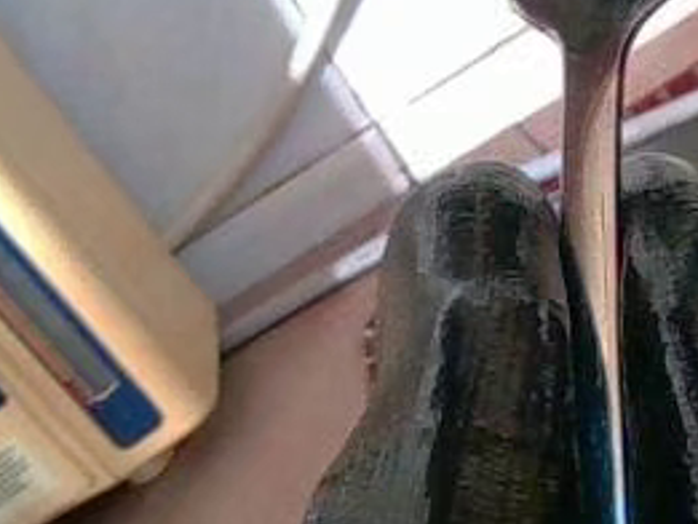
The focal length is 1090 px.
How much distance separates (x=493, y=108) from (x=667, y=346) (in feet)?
1.49

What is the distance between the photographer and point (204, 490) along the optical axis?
1.256ft

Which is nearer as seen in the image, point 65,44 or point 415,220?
point 415,220

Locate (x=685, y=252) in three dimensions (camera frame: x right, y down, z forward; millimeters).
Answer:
(24, -1, 74)

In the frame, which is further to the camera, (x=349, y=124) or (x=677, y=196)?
(x=349, y=124)

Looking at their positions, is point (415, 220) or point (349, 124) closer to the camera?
point (415, 220)

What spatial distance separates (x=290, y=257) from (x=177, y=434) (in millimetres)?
164

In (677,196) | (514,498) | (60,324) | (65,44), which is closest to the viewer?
(514,498)

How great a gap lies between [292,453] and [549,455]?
31.3 cm

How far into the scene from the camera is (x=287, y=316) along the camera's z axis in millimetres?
470

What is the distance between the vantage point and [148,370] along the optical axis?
1.209 ft

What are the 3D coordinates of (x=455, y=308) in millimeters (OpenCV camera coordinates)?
(7, 3, 71)

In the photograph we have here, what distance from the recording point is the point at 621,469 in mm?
69

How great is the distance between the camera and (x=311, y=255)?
521 millimetres

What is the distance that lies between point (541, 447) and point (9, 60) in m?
0.39

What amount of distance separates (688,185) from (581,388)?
21mm

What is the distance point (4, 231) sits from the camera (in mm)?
348

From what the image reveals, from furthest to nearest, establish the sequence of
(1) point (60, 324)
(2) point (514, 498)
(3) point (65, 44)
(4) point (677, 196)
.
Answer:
(3) point (65, 44), (1) point (60, 324), (4) point (677, 196), (2) point (514, 498)

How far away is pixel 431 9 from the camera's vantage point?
0.50m

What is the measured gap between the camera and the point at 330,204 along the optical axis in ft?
1.71

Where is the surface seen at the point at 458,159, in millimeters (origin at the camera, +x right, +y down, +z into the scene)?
(53, -50, 518)

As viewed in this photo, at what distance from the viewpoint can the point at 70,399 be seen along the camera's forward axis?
0.36 meters
